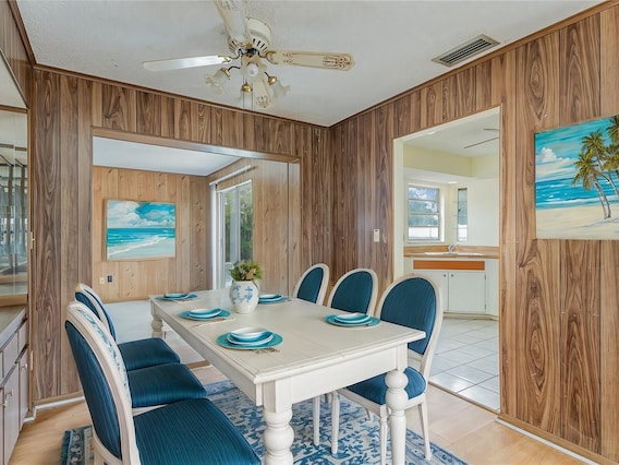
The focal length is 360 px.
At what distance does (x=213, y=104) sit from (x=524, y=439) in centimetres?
337

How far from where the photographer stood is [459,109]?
2.61 meters

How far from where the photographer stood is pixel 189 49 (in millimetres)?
2281

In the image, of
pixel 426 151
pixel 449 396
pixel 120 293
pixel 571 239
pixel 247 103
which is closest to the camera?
pixel 571 239

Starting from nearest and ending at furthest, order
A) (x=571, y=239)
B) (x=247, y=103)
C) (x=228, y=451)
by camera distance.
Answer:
(x=228, y=451), (x=571, y=239), (x=247, y=103)

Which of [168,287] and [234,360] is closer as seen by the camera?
[234,360]

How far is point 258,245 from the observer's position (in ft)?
15.6

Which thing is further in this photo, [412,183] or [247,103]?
[412,183]

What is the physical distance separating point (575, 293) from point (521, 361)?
0.55 meters

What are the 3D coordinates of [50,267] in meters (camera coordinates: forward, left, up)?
(2.59, 1.87, -0.26)

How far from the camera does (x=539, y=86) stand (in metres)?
2.13

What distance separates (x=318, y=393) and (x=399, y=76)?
2.34m

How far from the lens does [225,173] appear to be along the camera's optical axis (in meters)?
6.05

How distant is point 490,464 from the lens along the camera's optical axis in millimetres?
1868

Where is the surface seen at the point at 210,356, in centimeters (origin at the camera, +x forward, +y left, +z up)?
(147, 41, -51)

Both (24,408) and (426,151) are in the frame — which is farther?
(426,151)

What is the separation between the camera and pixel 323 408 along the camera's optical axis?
95.8 inches

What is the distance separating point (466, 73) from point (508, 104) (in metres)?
0.42

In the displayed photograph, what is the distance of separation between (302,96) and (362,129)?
0.77 metres

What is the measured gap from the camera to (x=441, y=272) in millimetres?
5084

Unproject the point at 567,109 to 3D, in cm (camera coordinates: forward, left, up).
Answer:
(201, -146, 69)

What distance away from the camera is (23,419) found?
2.21m

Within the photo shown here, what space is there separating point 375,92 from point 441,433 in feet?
8.34
